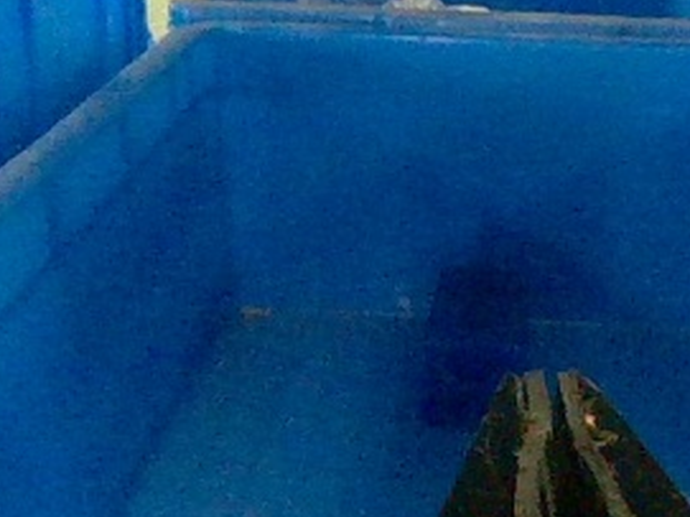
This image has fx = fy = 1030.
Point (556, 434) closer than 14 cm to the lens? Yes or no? yes
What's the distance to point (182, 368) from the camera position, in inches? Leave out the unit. 19.1
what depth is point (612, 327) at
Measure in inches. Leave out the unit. 21.0
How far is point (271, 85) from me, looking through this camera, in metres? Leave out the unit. 0.516
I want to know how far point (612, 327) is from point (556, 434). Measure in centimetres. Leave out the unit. 45.4
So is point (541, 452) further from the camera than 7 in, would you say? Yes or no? no
